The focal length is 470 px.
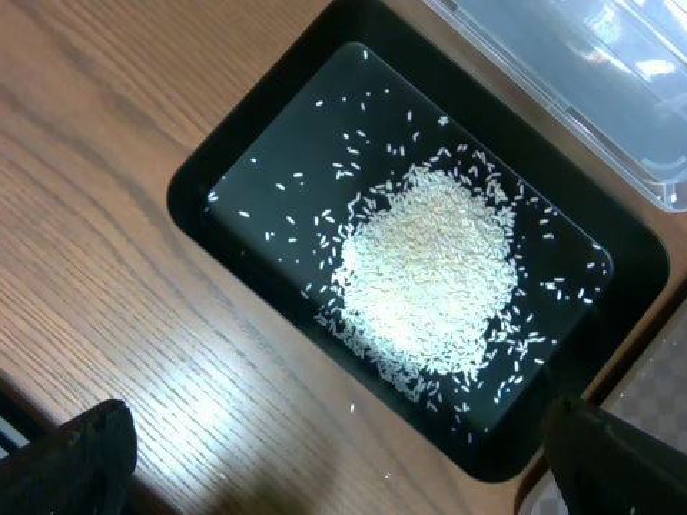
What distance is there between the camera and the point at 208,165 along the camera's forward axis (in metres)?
0.294

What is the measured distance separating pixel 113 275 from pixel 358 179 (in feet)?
0.574

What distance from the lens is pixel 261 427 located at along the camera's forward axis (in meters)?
0.303

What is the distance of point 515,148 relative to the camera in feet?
1.015

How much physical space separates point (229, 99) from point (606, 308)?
11.49 inches

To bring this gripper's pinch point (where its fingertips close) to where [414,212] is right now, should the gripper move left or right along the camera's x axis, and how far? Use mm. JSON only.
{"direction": "right", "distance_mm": 50}

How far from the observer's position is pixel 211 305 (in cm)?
30.7

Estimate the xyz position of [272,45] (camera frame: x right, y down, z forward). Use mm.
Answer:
(-49, -148, 322)

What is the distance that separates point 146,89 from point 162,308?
0.491 feet

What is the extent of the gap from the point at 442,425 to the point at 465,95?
0.217m

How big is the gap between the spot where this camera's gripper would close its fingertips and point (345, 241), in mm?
222

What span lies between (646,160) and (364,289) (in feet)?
0.707

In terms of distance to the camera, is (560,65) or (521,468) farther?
(560,65)

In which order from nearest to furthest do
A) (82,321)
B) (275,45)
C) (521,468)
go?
(521,468) → (82,321) → (275,45)

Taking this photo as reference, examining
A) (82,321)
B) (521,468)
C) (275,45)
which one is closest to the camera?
(521,468)

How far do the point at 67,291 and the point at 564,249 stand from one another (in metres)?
0.336

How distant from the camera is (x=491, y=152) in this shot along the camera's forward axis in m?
0.323

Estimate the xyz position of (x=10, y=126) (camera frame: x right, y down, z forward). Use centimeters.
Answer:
(-22.5, -8.8, 30.8)

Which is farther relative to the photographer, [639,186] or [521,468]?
[639,186]

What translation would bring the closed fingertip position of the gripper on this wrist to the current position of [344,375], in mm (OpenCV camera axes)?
(3, 44, 213)

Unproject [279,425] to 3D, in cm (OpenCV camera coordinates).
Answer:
(-4.2, 11.0, 30.4)

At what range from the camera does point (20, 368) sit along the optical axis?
297 millimetres

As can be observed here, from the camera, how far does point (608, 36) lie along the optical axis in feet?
0.866

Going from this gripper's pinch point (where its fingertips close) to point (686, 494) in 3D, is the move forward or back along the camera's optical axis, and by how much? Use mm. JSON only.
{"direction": "back", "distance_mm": 35}

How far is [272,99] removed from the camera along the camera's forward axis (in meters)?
0.300

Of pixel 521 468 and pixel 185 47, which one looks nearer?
pixel 521 468

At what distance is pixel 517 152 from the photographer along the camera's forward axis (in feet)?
1.019
